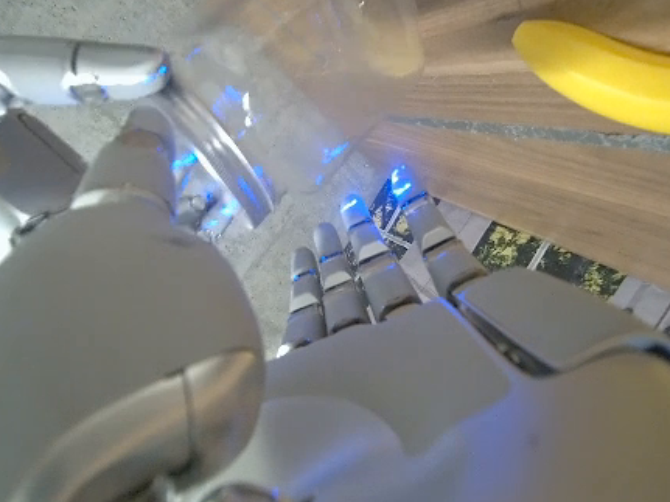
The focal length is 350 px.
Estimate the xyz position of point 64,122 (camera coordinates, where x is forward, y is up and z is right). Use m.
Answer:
(0.653, 0.222, -0.506)

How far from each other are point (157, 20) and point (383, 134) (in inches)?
18.31

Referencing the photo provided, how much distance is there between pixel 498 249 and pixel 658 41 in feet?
1.452

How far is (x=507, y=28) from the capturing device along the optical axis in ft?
0.848

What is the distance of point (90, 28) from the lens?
0.617 meters

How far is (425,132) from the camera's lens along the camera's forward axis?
517 mm

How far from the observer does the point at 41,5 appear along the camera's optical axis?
1.921 feet

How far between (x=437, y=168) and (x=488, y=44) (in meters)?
0.335

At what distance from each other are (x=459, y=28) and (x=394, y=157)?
1.451 feet

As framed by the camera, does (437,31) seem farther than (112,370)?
Yes

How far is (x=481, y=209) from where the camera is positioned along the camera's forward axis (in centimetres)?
62.9

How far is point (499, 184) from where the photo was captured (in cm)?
48.9

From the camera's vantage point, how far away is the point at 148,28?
649 mm

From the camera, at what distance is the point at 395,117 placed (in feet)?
1.802

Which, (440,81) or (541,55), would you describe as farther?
(440,81)

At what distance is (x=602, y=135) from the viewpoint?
281 millimetres

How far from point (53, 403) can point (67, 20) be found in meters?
0.807

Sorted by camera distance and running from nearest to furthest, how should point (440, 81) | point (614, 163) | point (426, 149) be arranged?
point (614, 163), point (440, 81), point (426, 149)

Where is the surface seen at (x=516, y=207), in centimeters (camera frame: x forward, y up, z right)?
(51.6, 5.9, 27.1)

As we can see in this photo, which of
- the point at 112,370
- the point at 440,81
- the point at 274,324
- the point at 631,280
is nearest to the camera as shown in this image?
the point at 112,370

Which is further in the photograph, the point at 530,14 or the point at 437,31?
the point at 437,31

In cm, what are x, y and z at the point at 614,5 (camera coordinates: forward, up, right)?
(19.4, 12.6, 15.7)

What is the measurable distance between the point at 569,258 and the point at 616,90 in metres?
0.377
